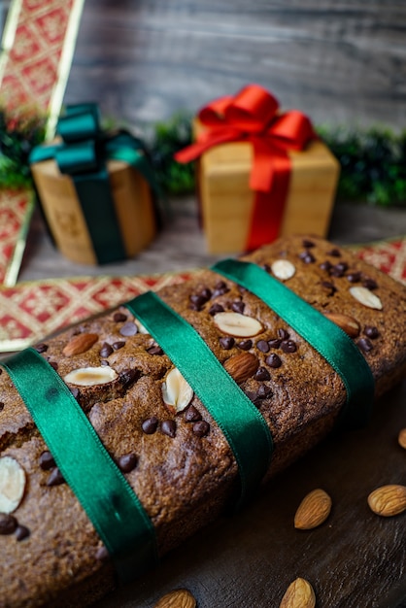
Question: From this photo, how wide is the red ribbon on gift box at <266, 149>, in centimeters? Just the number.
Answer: 8.5

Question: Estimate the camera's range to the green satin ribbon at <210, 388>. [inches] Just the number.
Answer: 11.8

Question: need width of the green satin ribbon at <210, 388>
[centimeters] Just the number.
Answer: 1.5

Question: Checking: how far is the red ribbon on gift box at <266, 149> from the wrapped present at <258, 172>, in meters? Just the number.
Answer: 0.021

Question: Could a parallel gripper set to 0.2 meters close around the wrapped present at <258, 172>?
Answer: Yes

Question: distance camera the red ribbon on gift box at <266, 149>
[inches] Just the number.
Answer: 17.0

